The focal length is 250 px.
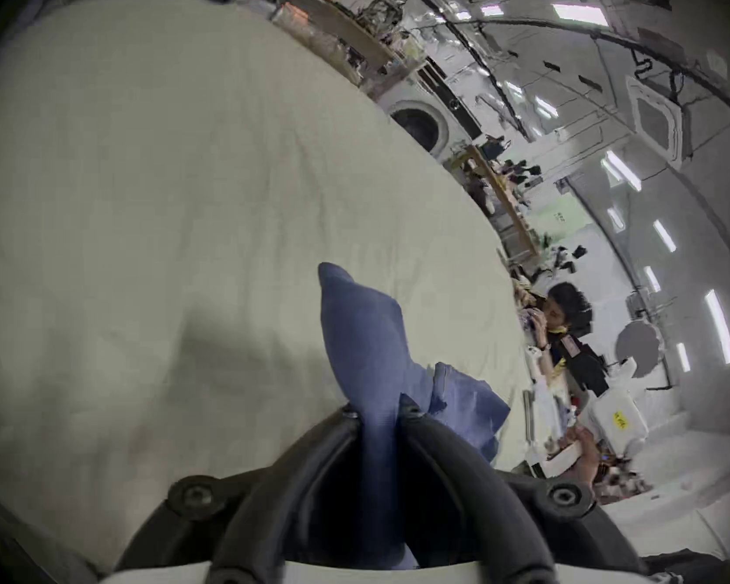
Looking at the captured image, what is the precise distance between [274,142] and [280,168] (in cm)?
5.2

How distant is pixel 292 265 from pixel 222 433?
0.169 m

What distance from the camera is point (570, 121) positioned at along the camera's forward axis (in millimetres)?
4381

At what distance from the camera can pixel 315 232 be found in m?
0.290

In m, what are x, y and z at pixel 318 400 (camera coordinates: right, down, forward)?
(-0.044, 0.100, 0.215)

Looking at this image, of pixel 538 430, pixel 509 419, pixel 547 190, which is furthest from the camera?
pixel 547 190

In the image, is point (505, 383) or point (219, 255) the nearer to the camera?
point (219, 255)

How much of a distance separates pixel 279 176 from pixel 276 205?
0.049 metres

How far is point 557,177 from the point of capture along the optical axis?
5.111 m

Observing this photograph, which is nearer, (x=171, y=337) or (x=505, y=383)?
(x=171, y=337)

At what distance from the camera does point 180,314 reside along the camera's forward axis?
0.508 ft

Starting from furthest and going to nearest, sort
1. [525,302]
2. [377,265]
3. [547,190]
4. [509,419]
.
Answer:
[547,190], [525,302], [509,419], [377,265]

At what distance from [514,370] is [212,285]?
77.0 cm

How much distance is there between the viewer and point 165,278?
152 millimetres

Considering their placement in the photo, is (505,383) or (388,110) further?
(388,110)

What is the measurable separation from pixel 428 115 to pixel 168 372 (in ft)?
5.312

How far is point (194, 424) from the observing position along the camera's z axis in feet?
0.437

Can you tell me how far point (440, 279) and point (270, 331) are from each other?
37.1 cm

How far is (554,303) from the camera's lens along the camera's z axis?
0.998m

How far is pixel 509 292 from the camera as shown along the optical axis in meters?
0.952

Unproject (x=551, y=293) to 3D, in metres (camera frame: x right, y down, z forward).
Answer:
(0.943, 0.013, 1.036)

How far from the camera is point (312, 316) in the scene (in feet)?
0.805

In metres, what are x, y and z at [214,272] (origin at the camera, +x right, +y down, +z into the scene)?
(-0.126, -0.016, 0.185)
